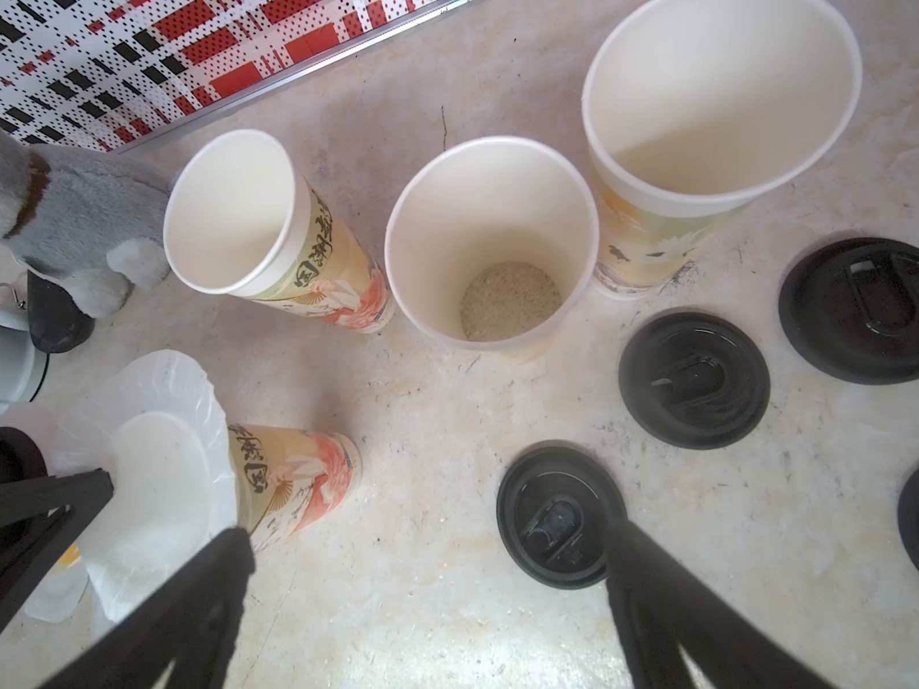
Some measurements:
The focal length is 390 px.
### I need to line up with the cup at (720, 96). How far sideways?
right 0.122 m

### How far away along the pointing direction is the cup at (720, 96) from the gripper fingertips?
approximately 0.124 m

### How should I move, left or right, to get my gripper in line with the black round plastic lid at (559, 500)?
right

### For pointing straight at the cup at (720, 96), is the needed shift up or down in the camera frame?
up

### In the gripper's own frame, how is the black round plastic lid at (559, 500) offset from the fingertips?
right 0.095 m, down 0.130 m and forward 0.135 m

